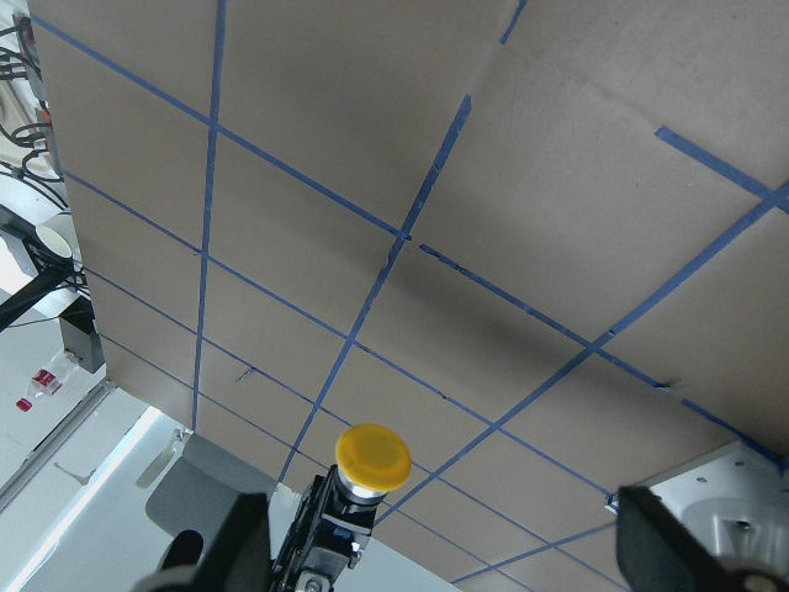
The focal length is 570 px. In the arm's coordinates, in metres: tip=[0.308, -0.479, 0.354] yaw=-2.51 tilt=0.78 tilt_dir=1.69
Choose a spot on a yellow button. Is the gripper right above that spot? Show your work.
Yellow button: pixel (374, 456)
Going straight down, the gripper lands at: (640, 41)
Offset right in the image: about -0.079 m
Offset up in the image: about -0.180 m
Image right, in the arm's axes = (cos(yaw), sin(yaw)) = (cos(-2.51), sin(-2.51)) = (-0.807, -0.590)
Image up, in the arm's axes = (-sin(yaw), cos(yaw)) = (0.590, -0.807)
Move = offset right * image right + offset up * image up = -0.079 * (-0.807, -0.590) + (-0.180) * (0.590, -0.807) = (-0.042, 0.192) m
Goal = tip + move = (0.308, -0.479) + (-0.042, 0.192) = (0.266, -0.287) m
Distance to move = sqrt((-0.042)^2 + 0.192^2) = 0.197 m
Lined up (within 0.02 m)? 0.197 >= 0.02, so no
